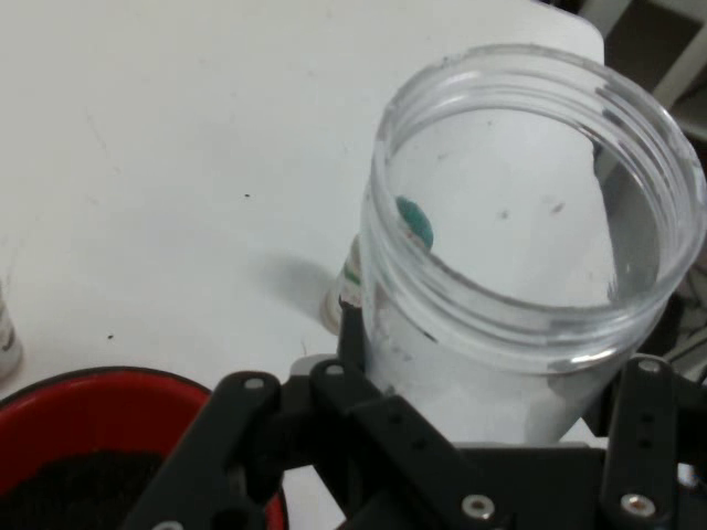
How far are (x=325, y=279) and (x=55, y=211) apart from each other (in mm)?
177

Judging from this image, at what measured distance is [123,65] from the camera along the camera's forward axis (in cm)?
50.7

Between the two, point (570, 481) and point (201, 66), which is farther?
point (201, 66)

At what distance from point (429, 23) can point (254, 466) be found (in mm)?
567

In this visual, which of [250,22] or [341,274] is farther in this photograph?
[250,22]

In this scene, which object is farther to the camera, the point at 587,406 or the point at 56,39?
the point at 56,39

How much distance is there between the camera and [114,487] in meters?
0.331

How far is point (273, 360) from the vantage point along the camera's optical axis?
0.408 m

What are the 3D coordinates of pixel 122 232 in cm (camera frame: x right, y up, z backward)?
(-14.9, 2.0, -43.1)

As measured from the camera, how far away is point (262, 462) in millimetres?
134

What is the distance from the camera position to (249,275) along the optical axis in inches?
17.16

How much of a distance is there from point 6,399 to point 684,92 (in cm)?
108.8

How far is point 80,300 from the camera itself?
0.399 metres

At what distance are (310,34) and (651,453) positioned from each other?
52.8 cm

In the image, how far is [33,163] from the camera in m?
0.442

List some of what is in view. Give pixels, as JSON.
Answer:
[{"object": "clear plastic jar", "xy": [519, 232]}]

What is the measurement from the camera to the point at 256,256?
1.460 ft

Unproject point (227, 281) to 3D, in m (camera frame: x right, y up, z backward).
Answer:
(-0.082, -0.011, -0.430)
